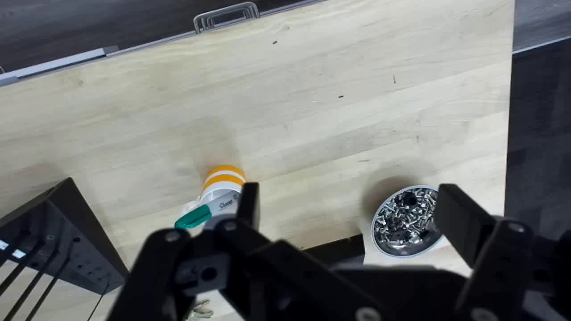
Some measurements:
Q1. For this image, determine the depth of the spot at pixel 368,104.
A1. 50.6 cm.

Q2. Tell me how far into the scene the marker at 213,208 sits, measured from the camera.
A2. Close to 44.6 cm.

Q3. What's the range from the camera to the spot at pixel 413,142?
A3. Roughly 54.6 cm.

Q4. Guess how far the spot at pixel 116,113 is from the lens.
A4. Somewhere near 45.4 cm.

